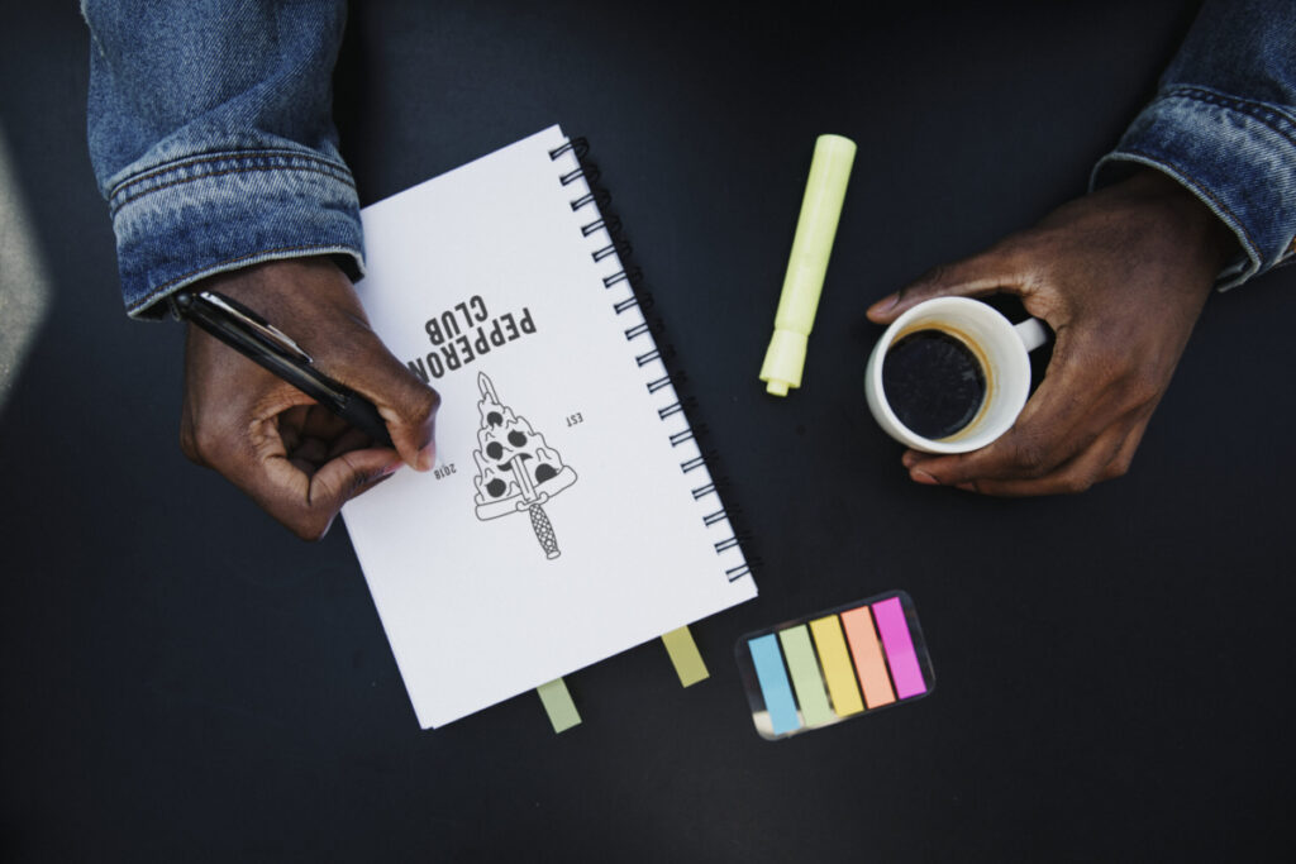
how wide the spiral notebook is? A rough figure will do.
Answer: about 16 cm
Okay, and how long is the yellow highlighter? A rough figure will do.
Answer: about 12 cm
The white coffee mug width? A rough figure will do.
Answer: about 6 cm
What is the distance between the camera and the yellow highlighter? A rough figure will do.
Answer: about 35 cm
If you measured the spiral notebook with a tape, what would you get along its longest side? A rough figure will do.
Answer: about 24 cm
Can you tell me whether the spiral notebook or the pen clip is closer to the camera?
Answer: the pen clip
